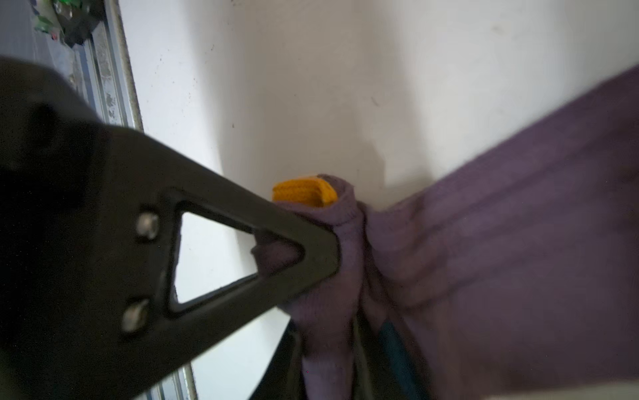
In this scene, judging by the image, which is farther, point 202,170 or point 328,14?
point 328,14

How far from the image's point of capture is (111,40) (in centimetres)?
19.6

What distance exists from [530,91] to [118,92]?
285 mm

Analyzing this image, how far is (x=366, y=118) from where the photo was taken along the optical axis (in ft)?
0.342

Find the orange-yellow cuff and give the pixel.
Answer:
(304,196)

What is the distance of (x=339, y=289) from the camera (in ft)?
0.287

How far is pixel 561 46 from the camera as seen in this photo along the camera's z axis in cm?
7.2

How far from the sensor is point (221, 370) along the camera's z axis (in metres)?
0.168

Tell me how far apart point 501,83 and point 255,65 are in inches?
4.72

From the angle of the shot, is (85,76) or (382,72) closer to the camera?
(382,72)

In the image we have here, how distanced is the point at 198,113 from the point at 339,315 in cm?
15.2

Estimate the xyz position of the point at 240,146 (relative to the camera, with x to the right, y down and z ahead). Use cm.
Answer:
(-5.3, -2.8, 14.1)

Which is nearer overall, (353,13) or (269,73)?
(353,13)

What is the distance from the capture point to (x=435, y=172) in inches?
3.63

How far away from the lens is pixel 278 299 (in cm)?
7.7

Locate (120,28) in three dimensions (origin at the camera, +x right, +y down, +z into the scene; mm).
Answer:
(-177, -134, 194)

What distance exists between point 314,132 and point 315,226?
5.1 cm

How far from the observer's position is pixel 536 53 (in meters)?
0.075
